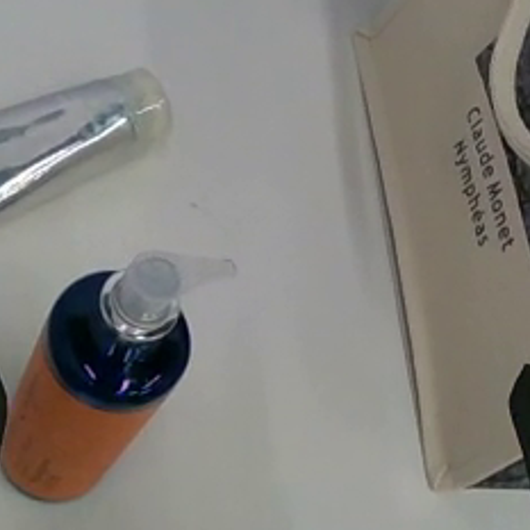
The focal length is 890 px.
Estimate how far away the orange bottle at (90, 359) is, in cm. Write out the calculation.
Actual span ~ 5.0 cm
Opposite edges: (42, 335), (164, 396)
Apparent span = sqrt((164 - 42)**2 + (396 - 335)**2) = 136 px
Depth = focal length * actual span / apparent span = 890 * 5.0 / 136 = 32.7 cm
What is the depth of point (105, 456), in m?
0.374
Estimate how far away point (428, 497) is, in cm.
50.9
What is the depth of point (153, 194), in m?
0.534
